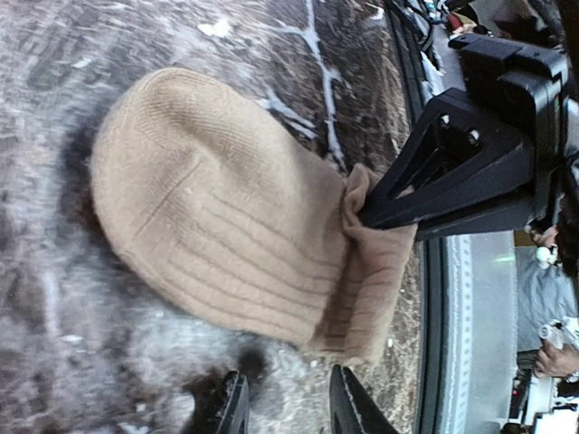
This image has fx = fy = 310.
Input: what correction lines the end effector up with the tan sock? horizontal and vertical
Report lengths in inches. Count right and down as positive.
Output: [-0.7, -1.8]
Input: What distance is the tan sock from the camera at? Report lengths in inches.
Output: 3.8
